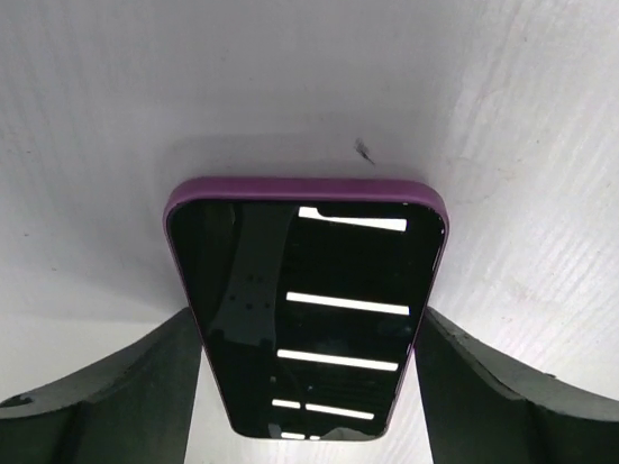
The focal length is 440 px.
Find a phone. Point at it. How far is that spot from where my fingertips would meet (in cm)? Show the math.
Where the fingertips would meet: at (310, 315), depth ≈ 14.9 cm
Phone: at (308, 273), depth ≈ 11.7 cm
Forward = object depth − fingertip depth = 11.7 − 14.9 = -3.2 cm
Right of the fingertips ≈ 0.0 cm
Down from the fingertips ≈ -1.5 cm
Total distance = √(forward² + right² + down²) = √((-3.2)² + 0.0² + (-1.5)²) = 3.5 cm
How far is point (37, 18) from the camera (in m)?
0.08
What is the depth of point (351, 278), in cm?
11.8
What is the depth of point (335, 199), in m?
0.10
